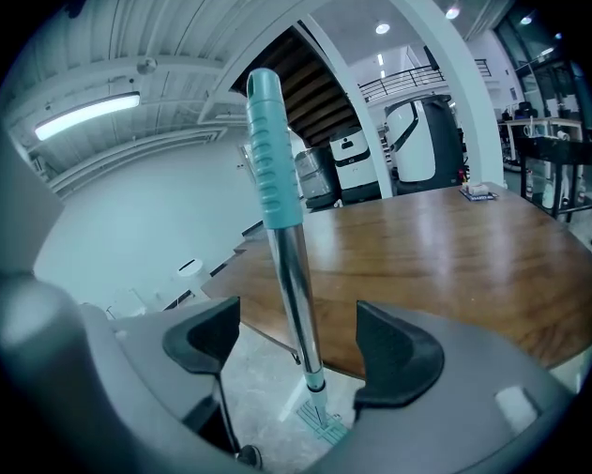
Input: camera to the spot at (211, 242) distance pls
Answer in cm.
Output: approximately 248.9 cm
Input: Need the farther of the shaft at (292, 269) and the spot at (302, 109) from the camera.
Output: the spot at (302, 109)
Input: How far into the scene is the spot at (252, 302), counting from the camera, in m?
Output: approximately 0.288 m
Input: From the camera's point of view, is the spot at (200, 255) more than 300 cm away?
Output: no
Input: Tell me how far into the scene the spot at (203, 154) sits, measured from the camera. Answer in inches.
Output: approximately 91.0 in
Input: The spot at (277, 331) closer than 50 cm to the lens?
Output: yes
